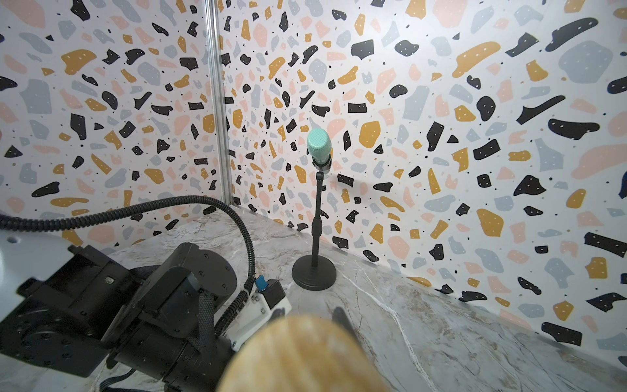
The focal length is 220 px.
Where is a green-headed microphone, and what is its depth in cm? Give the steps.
Position in the image: (319, 145)
Edges: (308, 150), (332, 148)
Apparent size = √((332 - 308)² + (150 - 148)²) = 24 px
Real size ≈ 4.4 cm
Depth = focal length · real size / apparent size = 220 · 4.4 / 24 = 40.3 cm
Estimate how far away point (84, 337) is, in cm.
18.3
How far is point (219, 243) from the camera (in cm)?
67.7
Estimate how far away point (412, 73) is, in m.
0.488
